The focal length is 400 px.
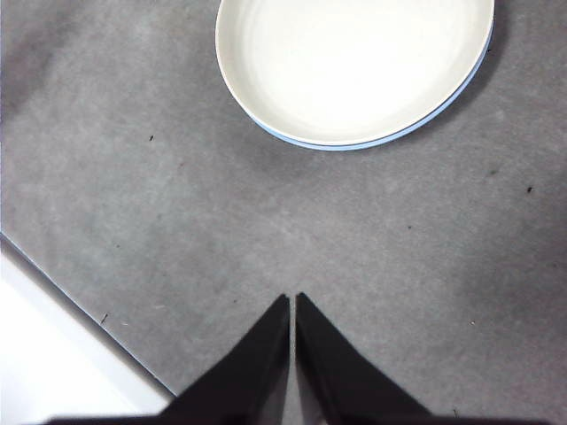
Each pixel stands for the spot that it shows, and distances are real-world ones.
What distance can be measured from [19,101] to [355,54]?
0.349 meters

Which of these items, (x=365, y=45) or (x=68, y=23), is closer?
(x=365, y=45)

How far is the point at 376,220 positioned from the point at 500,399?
0.429 feet

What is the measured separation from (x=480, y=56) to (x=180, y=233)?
0.254 metres

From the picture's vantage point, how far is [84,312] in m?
0.334

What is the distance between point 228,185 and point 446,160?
16.7 centimetres

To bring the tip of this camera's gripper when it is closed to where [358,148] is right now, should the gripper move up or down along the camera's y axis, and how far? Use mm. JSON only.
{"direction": "up", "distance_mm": 75}

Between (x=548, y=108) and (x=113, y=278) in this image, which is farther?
(x=113, y=278)

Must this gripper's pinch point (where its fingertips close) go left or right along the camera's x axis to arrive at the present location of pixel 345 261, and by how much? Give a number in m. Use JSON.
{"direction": "right", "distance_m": 0.038}

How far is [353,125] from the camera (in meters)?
0.294

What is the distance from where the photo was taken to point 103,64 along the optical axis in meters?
0.395

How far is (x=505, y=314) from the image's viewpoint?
247mm

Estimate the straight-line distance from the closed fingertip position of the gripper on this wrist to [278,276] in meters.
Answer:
0.172

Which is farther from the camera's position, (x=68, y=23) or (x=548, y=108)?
(x=68, y=23)

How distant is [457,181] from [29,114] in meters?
0.409

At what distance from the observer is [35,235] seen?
0.367 meters

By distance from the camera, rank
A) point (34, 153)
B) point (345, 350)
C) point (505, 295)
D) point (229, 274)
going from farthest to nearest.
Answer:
point (34, 153) > point (229, 274) > point (505, 295) > point (345, 350)

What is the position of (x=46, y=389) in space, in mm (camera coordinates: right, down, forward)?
(-198, 145, 325)

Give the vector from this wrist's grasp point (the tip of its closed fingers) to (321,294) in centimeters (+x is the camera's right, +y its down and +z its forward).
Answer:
(2.1, 2.9, 15.8)

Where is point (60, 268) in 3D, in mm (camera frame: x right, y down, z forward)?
(-201, 50, 351)

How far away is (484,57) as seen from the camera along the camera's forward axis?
290mm

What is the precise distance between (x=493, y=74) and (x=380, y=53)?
0.081 meters

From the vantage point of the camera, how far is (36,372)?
1.087 feet

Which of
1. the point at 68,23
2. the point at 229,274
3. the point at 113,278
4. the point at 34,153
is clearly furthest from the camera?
the point at 68,23

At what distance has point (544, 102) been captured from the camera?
269 millimetres

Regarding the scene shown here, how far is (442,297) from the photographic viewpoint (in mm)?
258

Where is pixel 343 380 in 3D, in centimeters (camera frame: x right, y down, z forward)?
(1.0, 3.2, 7.6)
